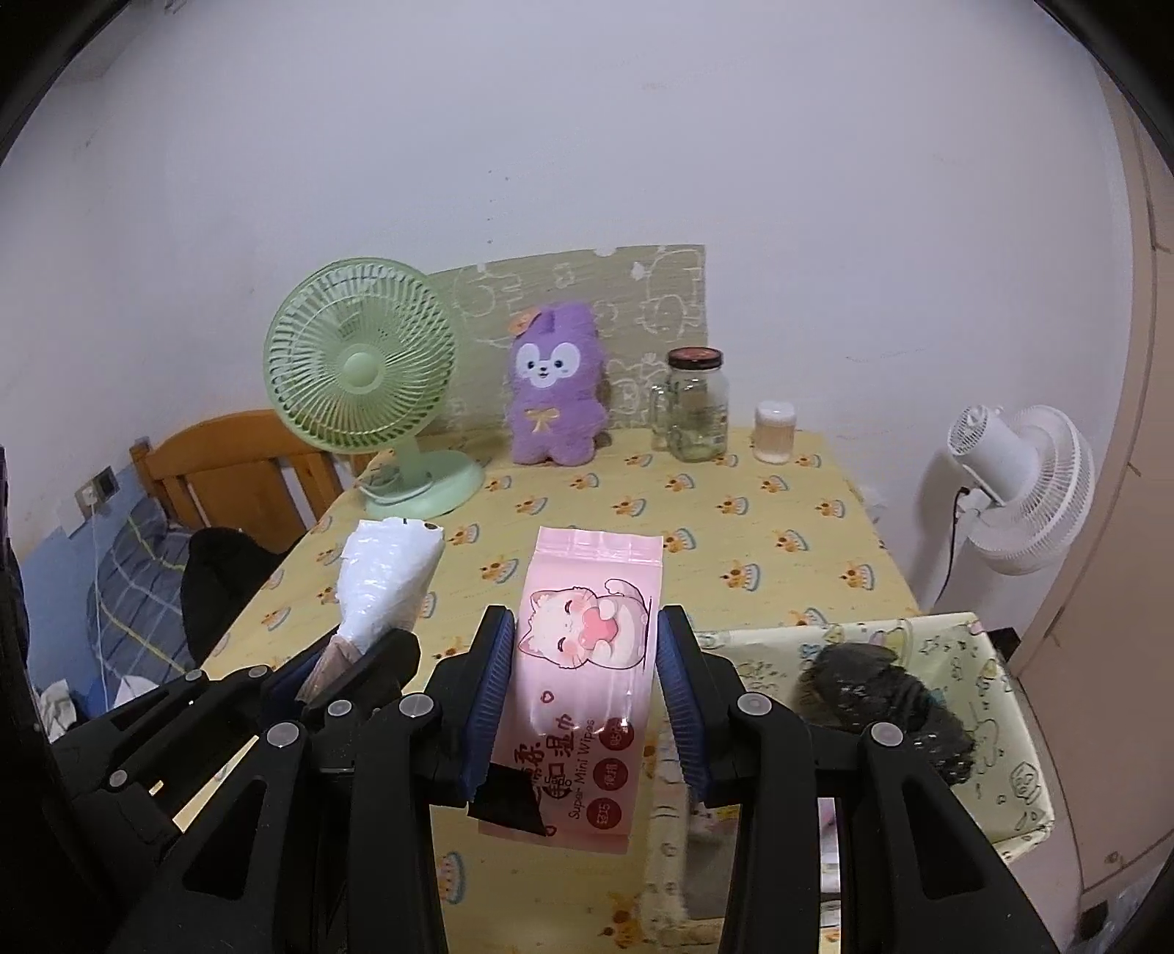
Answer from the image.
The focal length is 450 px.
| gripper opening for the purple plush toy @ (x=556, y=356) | 116 mm |
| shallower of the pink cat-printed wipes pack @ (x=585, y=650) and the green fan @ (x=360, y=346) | the pink cat-printed wipes pack |
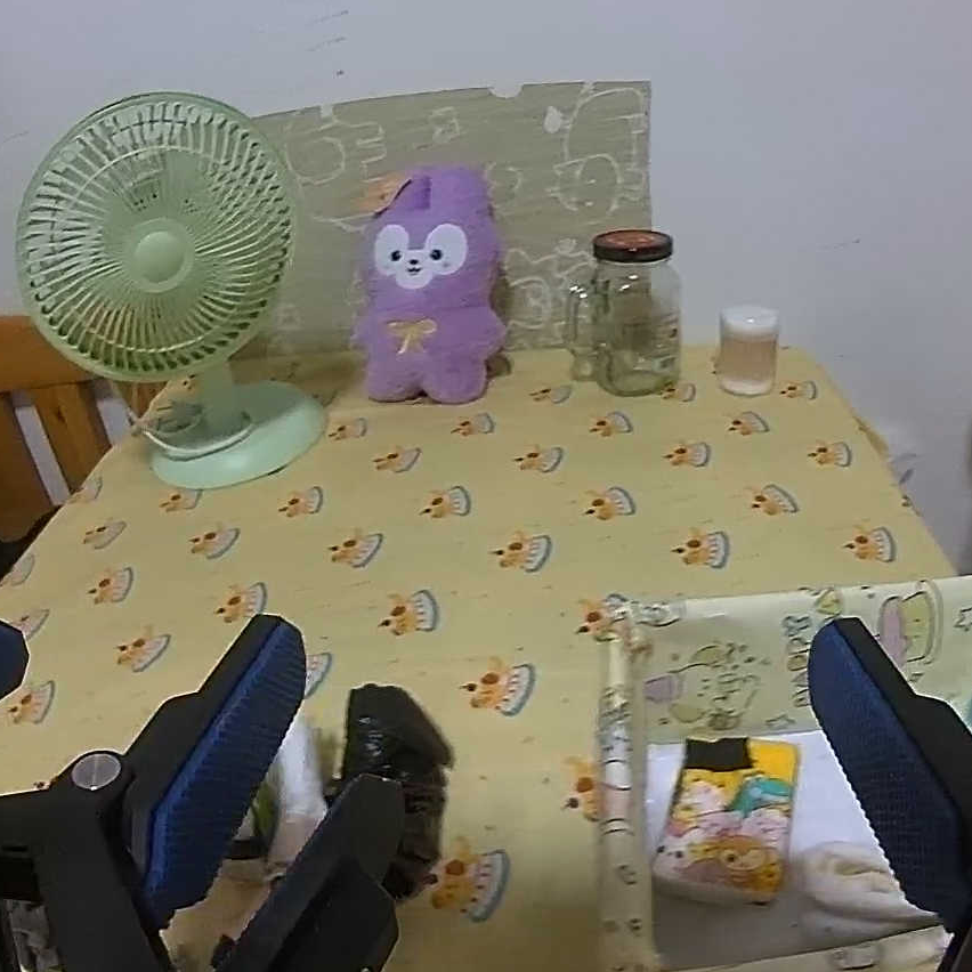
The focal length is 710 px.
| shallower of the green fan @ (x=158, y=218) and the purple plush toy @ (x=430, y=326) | the green fan |
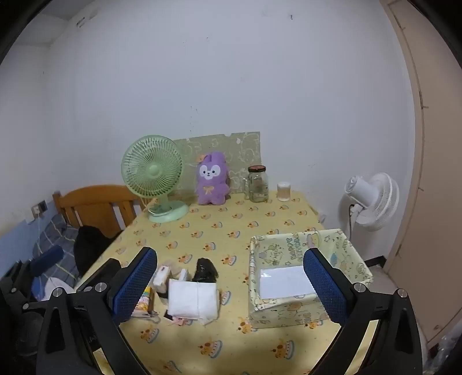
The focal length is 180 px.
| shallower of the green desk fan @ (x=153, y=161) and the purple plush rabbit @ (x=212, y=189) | the green desk fan |
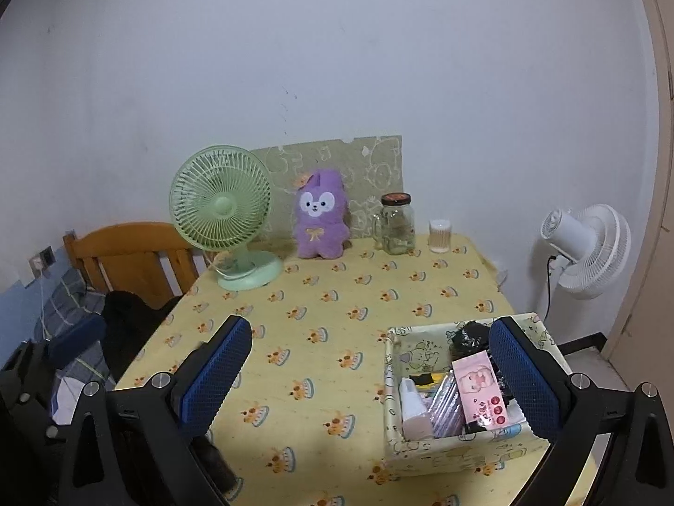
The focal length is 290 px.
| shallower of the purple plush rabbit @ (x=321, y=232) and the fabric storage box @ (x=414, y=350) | the fabric storage box |
